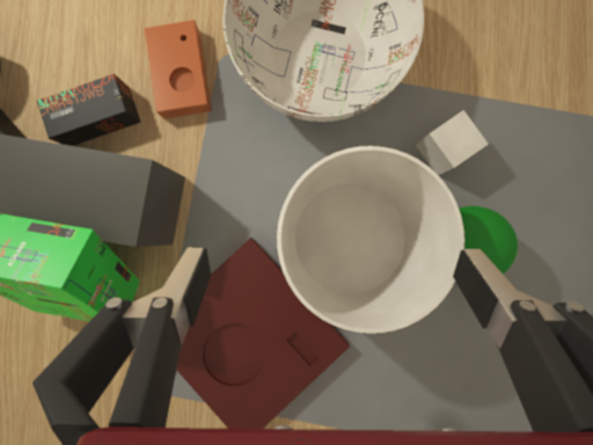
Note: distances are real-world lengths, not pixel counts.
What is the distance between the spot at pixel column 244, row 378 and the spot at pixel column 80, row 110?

24.5 centimeters

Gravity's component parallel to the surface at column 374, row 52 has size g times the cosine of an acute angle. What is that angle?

51 degrees

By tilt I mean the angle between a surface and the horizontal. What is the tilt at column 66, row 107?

0 degrees

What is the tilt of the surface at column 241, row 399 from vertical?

90 degrees

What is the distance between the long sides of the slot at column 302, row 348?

1.0 centimeters

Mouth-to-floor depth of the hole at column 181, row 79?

0.5 centimeters

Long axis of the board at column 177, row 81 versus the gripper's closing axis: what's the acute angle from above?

80 degrees

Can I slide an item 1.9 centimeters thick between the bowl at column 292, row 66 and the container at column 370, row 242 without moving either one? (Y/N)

Y

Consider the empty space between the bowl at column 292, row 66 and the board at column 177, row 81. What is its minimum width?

3.5 centimeters

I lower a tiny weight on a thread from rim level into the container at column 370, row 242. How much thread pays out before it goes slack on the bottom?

8.1 centimeters

